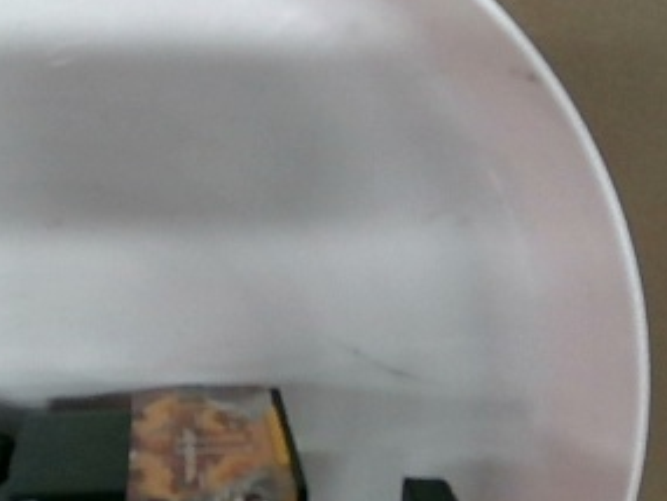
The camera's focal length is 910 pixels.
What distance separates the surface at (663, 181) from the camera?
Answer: 16.3 centimeters.
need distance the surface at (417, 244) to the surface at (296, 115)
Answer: 3.0 centimeters.
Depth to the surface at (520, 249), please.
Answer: 15.3 centimeters.
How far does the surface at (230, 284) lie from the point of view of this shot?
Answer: 15.1 centimeters.
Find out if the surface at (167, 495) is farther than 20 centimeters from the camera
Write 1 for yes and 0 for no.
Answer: 0
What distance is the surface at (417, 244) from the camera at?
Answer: 15.5 centimeters.
